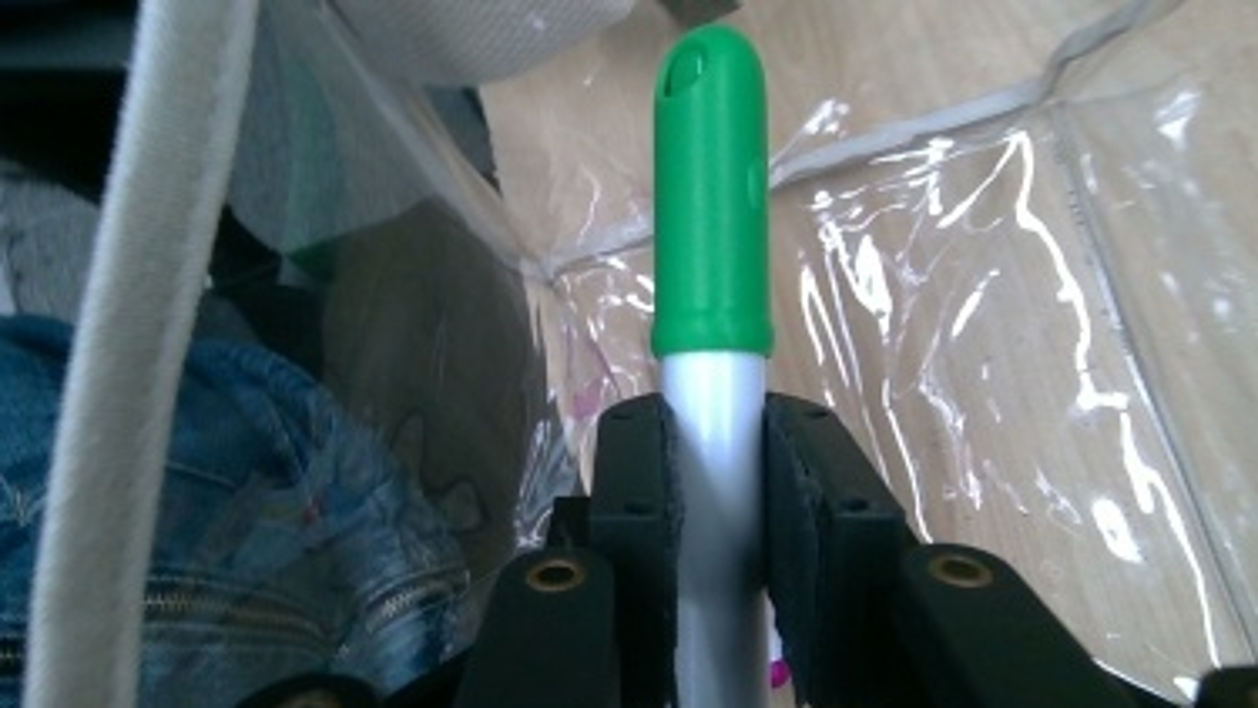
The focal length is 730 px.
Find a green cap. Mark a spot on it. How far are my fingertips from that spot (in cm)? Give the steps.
Where the fingertips would meet: at (707, 445), depth ≈ 11.2 cm
Green cap: at (712, 186), depth ≈ 10.7 cm
Ahead = object depth − fingertip depth = 10.7 − 11.2 = -0.5 cm
Right of the fingertips ≈ 0.1 cm
Down from the fingertips ≈ -3.8 cm
Straight-line distance = √(ahead² + right² + down²) = √((-0.5)² + 0.1² + (-3.8)²) = 3.8 cm
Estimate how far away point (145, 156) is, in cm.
7.4
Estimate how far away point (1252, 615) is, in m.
0.24
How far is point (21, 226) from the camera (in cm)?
106.5
